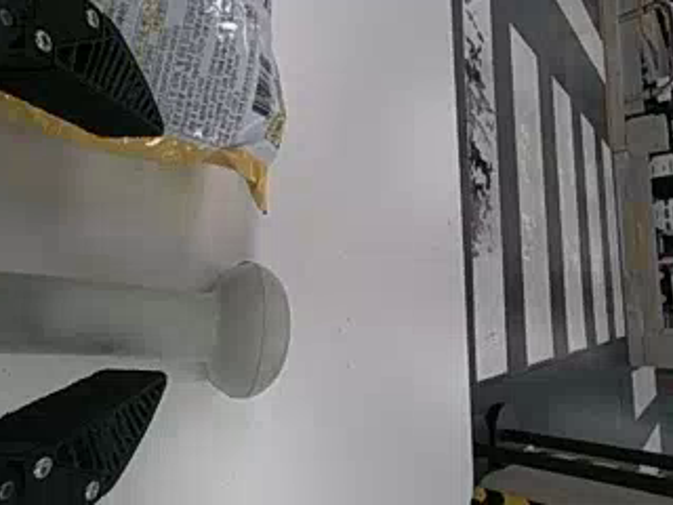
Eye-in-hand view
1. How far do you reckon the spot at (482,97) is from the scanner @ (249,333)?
About 2715mm
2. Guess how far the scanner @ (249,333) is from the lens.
About 206mm
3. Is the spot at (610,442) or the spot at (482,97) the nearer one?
The spot at (482,97)
